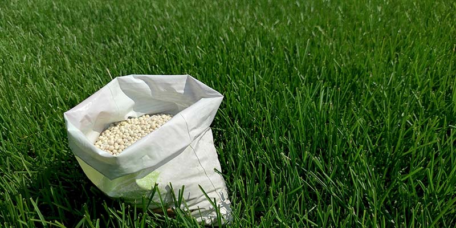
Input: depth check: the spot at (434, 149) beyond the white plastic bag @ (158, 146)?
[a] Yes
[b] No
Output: [a] Yes
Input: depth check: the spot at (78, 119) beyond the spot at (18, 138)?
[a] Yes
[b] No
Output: [b] No
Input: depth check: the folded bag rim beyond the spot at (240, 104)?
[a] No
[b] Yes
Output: [a] No
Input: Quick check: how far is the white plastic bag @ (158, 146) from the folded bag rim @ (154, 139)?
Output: 0.009 m
